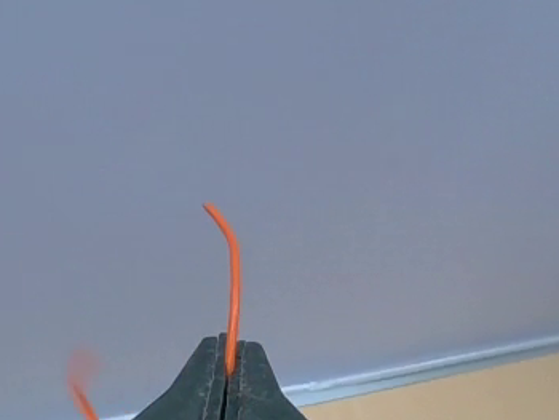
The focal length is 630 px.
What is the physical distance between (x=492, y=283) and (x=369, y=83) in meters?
0.392

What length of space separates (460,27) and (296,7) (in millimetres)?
170

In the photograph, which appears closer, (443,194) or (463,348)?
(443,194)

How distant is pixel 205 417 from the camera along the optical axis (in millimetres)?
92

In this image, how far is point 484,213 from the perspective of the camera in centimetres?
76.6

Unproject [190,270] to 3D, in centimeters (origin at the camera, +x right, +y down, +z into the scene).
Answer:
(-9.3, 6.4, 65.1)

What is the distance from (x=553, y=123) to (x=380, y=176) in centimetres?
21.5

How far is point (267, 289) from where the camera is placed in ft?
2.323

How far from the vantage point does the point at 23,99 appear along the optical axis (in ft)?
1.613

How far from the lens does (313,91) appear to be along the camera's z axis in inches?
23.10

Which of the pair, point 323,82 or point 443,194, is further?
point 443,194

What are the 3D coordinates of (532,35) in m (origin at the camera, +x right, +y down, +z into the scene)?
(0.249, -0.170, 0.644)

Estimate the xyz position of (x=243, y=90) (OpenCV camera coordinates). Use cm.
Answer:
(-3.2, -10.3, 55.9)

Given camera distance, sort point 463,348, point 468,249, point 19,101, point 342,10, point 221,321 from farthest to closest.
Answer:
1. point 463,348
2. point 468,249
3. point 221,321
4. point 342,10
5. point 19,101

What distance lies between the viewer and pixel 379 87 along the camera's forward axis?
2.000 feet

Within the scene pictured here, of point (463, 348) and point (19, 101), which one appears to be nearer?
point (19, 101)

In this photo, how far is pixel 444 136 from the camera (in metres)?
0.675

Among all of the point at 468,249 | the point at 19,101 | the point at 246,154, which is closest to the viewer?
the point at 19,101

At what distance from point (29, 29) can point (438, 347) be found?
0.685m

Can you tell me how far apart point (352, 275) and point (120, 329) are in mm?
276

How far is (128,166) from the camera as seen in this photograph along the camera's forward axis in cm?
55.9

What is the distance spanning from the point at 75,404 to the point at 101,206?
0.274 meters

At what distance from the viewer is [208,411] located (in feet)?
0.308
